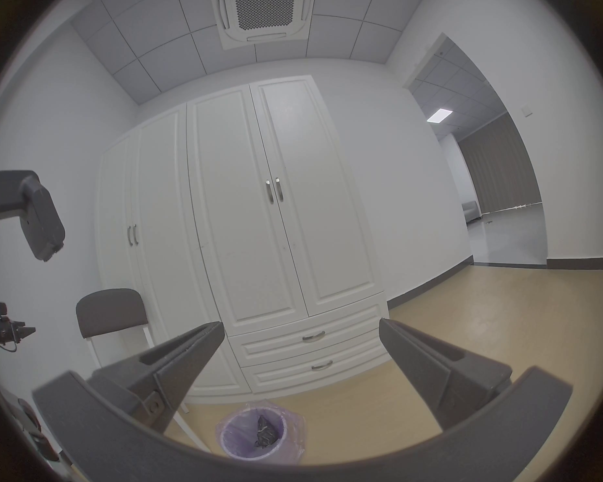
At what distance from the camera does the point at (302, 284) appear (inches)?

29.2

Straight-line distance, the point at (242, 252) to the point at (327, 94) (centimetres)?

174.7

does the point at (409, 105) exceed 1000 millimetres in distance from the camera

Yes

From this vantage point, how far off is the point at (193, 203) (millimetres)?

698

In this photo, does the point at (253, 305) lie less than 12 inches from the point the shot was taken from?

No

